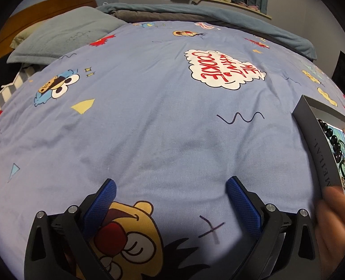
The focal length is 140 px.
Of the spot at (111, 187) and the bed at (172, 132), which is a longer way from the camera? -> The bed at (172, 132)
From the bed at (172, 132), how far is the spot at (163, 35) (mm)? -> 406 mm
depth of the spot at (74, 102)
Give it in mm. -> 143 mm
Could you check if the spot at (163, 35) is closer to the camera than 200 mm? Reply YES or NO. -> NO
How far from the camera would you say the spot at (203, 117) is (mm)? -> 125 mm
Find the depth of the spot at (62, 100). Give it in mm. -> 148 mm
